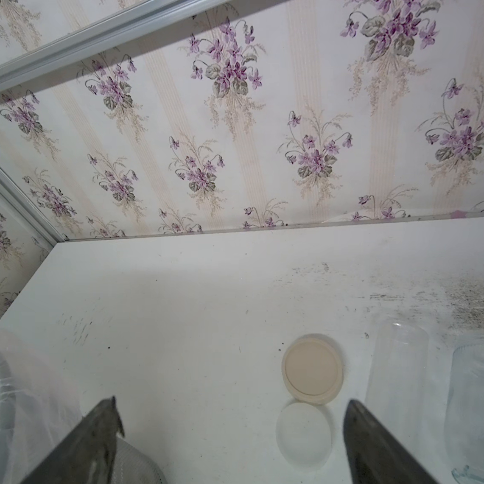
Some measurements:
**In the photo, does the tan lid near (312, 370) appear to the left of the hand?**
no

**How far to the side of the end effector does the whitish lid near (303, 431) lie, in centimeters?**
right 9.2

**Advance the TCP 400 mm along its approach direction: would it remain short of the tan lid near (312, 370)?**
no

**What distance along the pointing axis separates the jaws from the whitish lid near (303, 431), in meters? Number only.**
0.164

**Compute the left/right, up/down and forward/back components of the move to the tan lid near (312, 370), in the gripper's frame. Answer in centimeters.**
right 11.4 / down 22.4 / forward 22.4

